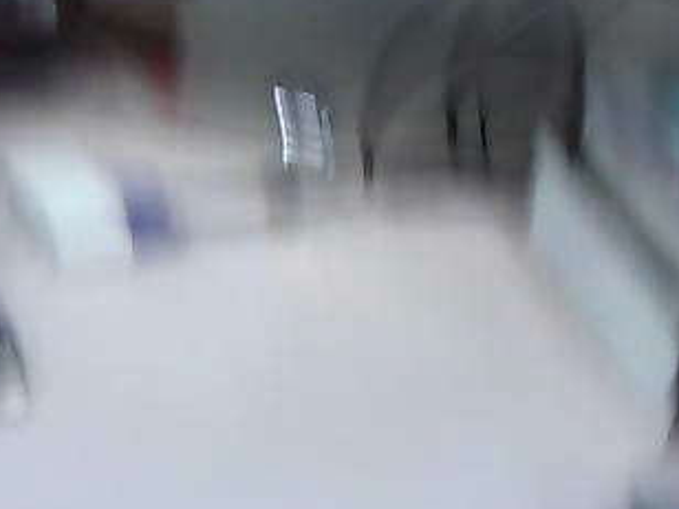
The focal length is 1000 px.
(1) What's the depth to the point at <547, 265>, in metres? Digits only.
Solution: 0.591
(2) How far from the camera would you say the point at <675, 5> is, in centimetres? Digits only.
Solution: 60.8
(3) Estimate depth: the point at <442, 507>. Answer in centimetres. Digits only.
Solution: 37.5
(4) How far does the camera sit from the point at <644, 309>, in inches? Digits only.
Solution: 19.4
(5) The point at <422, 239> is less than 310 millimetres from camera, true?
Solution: No
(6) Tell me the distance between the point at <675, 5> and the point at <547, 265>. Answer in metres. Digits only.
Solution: 0.172
